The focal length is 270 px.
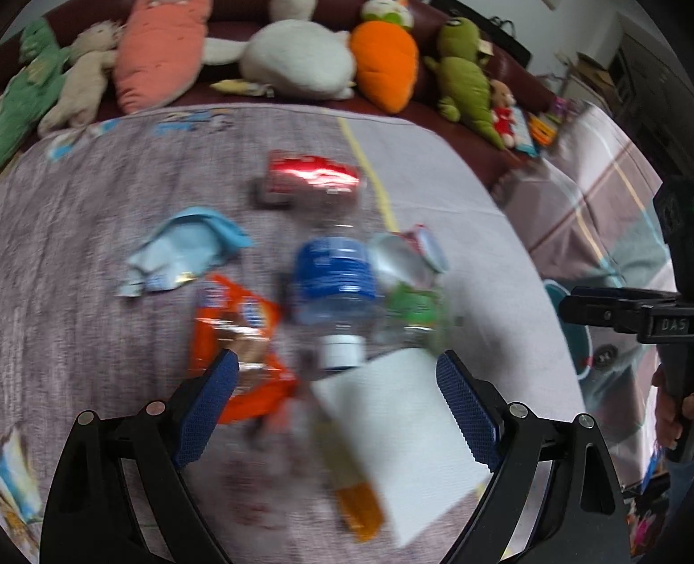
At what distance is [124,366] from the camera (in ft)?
0.478

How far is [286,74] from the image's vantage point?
41.5cm

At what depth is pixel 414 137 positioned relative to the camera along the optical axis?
455 millimetres

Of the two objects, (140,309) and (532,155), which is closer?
(140,309)

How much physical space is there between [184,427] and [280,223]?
223 millimetres

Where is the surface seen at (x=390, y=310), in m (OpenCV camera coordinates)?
(0.035, 0.023, 0.220)

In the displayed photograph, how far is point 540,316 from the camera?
1.045 ft

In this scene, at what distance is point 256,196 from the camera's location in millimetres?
270

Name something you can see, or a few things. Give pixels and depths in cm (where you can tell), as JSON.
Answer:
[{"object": "orange snack bag", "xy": [241, 344], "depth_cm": 14.3}, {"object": "silver-lined cup", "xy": [408, 255], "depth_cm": 25.6}, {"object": "cloth-covered table", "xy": [99, 206]}, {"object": "dark red sofa", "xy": [473, 139], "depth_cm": 76.9}, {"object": "light blue wrapper", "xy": [183, 252], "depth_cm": 18.9}, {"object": "red can", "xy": [312, 174], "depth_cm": 23.2}]

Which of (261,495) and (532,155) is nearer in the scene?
(261,495)

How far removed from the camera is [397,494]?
0.398ft

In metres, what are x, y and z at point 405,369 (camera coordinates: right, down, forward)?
(0.039, 0.058, 0.173)

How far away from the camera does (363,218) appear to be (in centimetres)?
30.0

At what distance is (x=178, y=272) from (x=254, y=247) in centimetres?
7.4

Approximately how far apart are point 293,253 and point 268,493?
200 mm

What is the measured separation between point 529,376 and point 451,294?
0.144 metres

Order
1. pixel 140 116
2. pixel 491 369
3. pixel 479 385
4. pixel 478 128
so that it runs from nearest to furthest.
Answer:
1. pixel 479 385
2. pixel 491 369
3. pixel 140 116
4. pixel 478 128

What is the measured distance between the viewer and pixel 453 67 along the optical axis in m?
0.686
